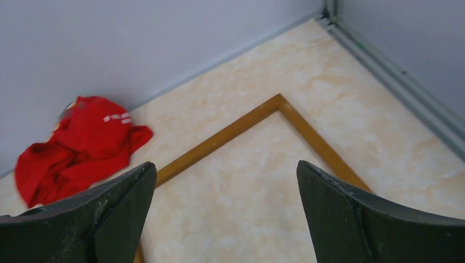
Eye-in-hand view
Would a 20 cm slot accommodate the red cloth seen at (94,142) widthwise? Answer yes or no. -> yes
